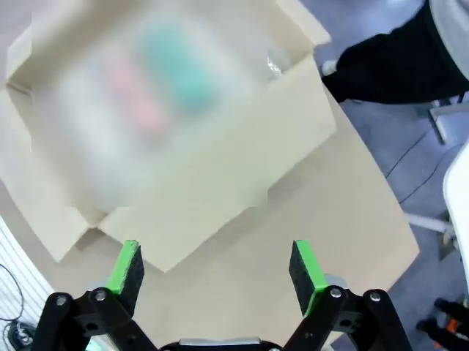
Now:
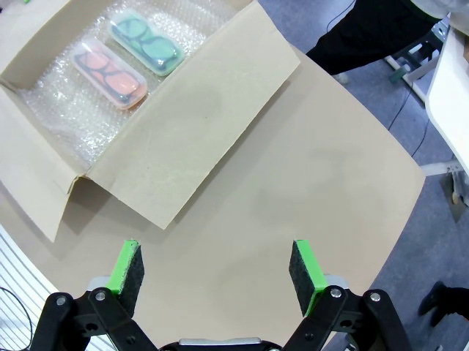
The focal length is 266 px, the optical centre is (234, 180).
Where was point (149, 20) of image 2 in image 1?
[185, 35]
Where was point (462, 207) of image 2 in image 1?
[449, 248]
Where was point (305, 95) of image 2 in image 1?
[332, 160]
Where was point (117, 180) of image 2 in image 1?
[129, 236]
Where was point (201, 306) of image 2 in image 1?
[187, 333]
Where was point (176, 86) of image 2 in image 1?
[203, 153]
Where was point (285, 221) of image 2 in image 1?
[278, 279]
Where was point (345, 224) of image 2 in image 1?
hidden
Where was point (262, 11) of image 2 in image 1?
[315, 70]
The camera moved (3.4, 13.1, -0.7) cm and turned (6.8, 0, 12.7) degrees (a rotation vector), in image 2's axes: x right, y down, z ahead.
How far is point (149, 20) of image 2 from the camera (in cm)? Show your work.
Match in image 1: (185, 35)
Lens distortion: too large to triangulate
Depth ≈ 40.9 cm
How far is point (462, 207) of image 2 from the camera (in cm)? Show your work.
Match in image 1: (449, 248)
Lens distortion: too large to triangulate
Depth ≈ 153.9 cm
